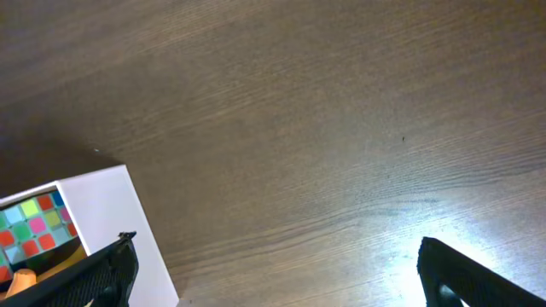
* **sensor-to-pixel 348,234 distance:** 33.2 centimeters
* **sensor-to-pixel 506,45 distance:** 30.6 centimeters
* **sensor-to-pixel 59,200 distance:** 29.0 centimeters
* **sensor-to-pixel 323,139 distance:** 32.2 centimeters
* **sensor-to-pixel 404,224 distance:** 32.8 centimeters
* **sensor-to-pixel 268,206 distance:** 33.1 centimeters
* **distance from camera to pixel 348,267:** 33.5 centimeters
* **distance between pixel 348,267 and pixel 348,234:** 4.1 centimeters
